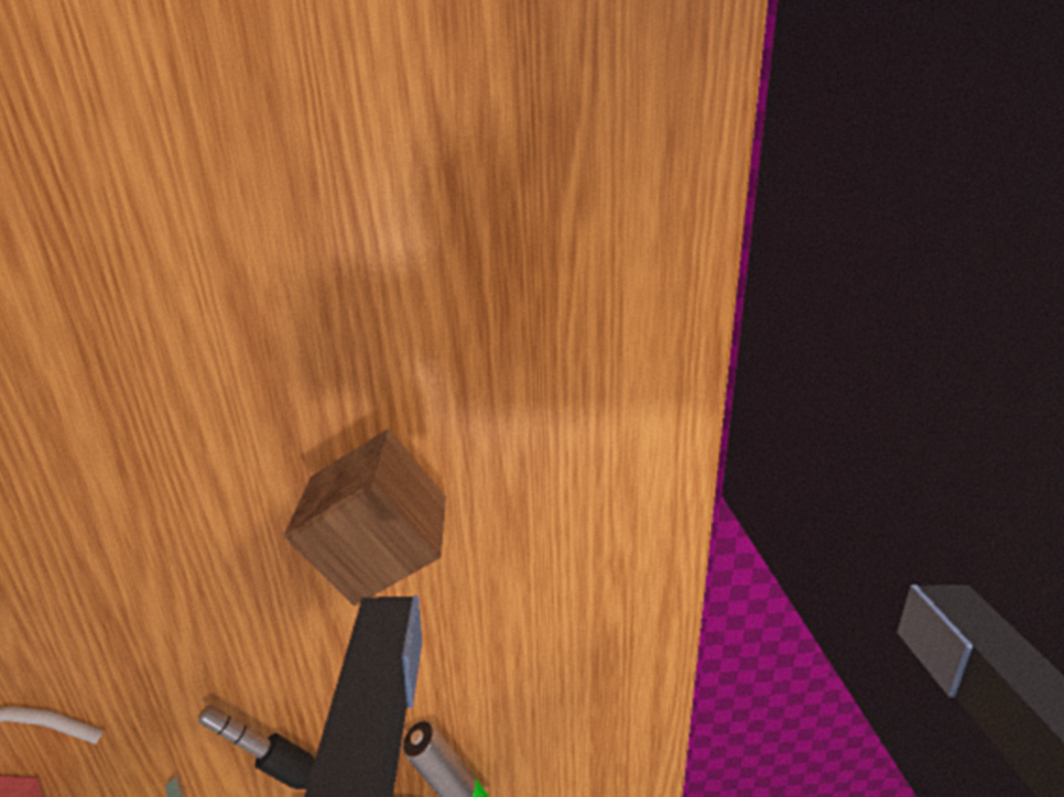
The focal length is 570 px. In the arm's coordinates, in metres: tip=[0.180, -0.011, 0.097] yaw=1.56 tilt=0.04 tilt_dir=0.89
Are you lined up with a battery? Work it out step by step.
Battery: at (440, 762)
Where the gripper would land: (601, 452)
Gap right in the image ≈ -0.059 m
Gap up in the image ≈ -0.128 m
Image right, in the arm's axes = (cos(yaw), sin(yaw)) = (cos(1.56), sin(1.56)) = (0.011, 1.000)
Image up, in the arm's axes = (-sin(yaw), cos(yaw)) = (-1.000, 0.011)
Move = gap right * image right + gap up * image up = -0.059 * (0.011, 1.000) + (-0.128) * (-1.000, 0.011) = (0.127, -0.060) m
New position = tip + move = (0.180, -0.011) + (0.127, -0.060) = (0.307, -0.071) m
Distance to move = sqrt(0.127^2 + (-0.060)^2) = 0.140 m
Lined up (within 0.02 m)? 0.140 >= 0.02, so no
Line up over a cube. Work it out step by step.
Cube: at (370, 518)
Where the gripper would land: (601, 452)
Gap right in the image ≈ -0.069 m
Gap up in the image ≈ 0.001 m
Image right, in the arm's axes = (cos(yaw), sin(yaw)) = (cos(1.56), sin(1.56)) = (0.011, 1.000)
Image up, in the arm's axes = (-sin(yaw), cos(yaw)) = (-1.000, 0.011)
Move = gap right * image right + gap up * image up = -0.069 * (0.011, 1.000) + 0.001 * (-1.000, 0.011) = (-0.002, -0.069) m
New position = tip + move = (0.180, -0.011) + (-0.002, -0.069) = (0.178, -0.080) m
Distance to move = sqrt((-0.002)^2 + (-0.069)^2) = 0.069 m
Lined up already (within 0.02 m)? 0.069 >= 0.02, so no
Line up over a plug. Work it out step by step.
Plug: at (269, 751)
Where the gripper would land: (601, 452)
Gap right in the image ≈ -0.125 m
Gap up in the image ≈ -0.123 m
Image right, in the arm's axes = (cos(yaw), sin(yaw)) = (cos(1.56), sin(1.56)) = (0.011, 1.000)
Image up, in the arm's axes = (-sin(yaw), cos(yaw)) = (-1.000, 0.011)
Move = gap right * image right + gap up * image up = -0.125 * (0.011, 1.000) + (-0.123) * (-1.000, 0.011) = (0.122, -0.126) m
New position = tip + move = (0.180, -0.011) + (0.122, -0.126) = (0.302, -0.137) m
Distance to move = sqrt(0.122^2 + (-0.126)^2) = 0.175 m
Lined up already (within 0.02 m)? 0.175 >= 0.02, so no
